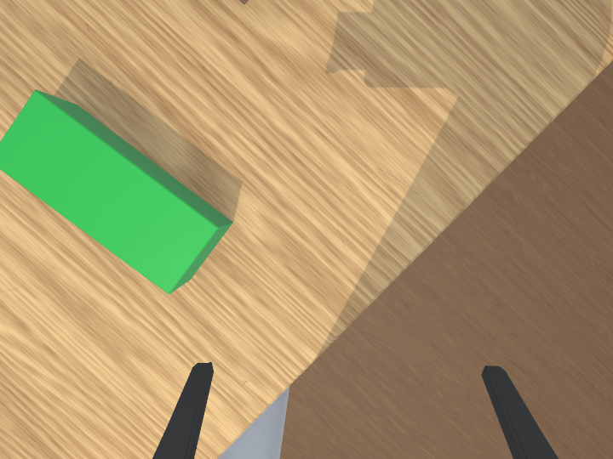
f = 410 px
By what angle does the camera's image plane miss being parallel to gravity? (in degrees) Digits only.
85
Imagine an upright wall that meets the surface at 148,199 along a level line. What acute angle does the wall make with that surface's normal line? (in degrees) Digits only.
0
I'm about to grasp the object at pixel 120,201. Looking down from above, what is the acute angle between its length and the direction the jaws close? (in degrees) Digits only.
37
